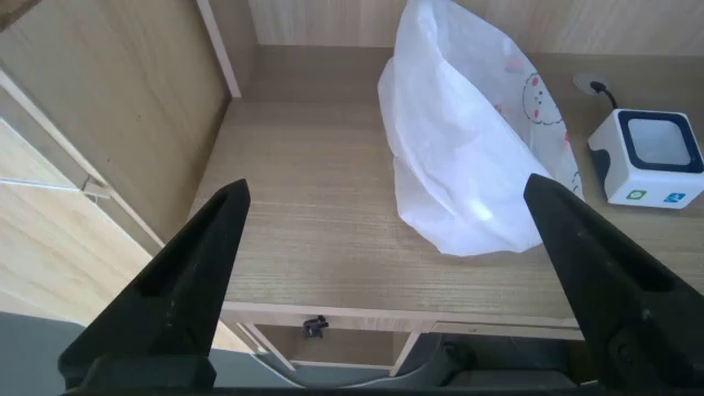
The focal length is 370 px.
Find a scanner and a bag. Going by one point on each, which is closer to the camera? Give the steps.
Scanner: pixel (649, 154), depth ≈ 42.5 cm
Bag: pixel (462, 143), depth ≈ 36.8 cm
Comparison: 36.8 < 42.5
Answer: bag
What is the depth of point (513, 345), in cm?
102.4
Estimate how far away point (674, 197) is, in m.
0.43
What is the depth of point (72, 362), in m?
0.07
